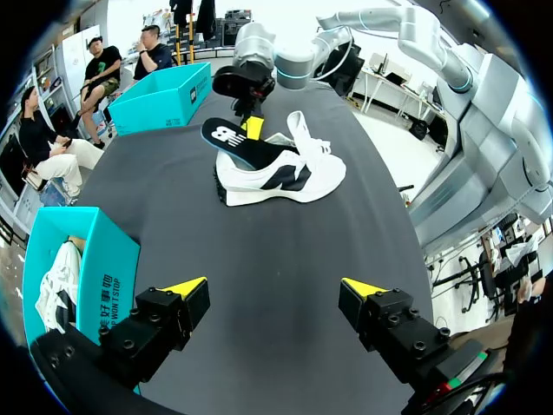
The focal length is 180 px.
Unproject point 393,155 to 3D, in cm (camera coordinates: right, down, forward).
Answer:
(152.8, -68.3, 197.7)

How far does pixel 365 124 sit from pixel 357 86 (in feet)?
3.639

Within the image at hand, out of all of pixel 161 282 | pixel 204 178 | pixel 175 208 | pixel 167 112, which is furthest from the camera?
pixel 167 112

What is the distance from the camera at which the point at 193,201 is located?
354 millimetres

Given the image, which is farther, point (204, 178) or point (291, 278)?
point (204, 178)

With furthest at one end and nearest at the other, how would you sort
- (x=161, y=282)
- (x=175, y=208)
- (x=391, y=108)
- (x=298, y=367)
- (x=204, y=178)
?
1. (x=391, y=108)
2. (x=204, y=178)
3. (x=175, y=208)
4. (x=161, y=282)
5. (x=298, y=367)

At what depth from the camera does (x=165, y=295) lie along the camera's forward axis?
0.065m

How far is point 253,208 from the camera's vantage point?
1.200ft

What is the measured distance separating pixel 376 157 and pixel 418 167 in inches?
89.88

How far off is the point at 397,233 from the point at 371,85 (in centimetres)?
346.7

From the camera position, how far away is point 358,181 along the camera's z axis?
1.502ft

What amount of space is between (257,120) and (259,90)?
0.066 m

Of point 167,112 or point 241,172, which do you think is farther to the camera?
point 167,112

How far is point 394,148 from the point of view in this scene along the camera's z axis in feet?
6.885

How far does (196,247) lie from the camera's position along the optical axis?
0.998ft

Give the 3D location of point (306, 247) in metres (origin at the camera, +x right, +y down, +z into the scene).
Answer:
(0.055, 0.074, 0.336)

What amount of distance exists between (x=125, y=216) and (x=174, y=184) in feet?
0.463

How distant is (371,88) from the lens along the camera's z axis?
2.544 meters

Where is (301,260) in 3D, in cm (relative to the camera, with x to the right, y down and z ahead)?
(4.6, 9.5, 32.0)

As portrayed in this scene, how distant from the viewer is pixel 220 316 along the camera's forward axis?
24.7cm

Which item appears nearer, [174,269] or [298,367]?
[298,367]

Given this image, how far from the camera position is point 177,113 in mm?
444

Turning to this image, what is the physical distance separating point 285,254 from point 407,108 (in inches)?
183.48
